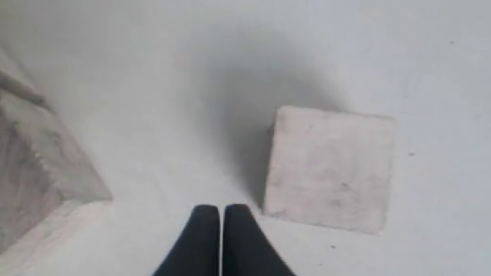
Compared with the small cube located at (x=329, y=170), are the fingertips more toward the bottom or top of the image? Bottom
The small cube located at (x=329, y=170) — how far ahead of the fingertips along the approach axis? 32 mm
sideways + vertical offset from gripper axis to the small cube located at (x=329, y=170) Right 37 mm, up 1 mm
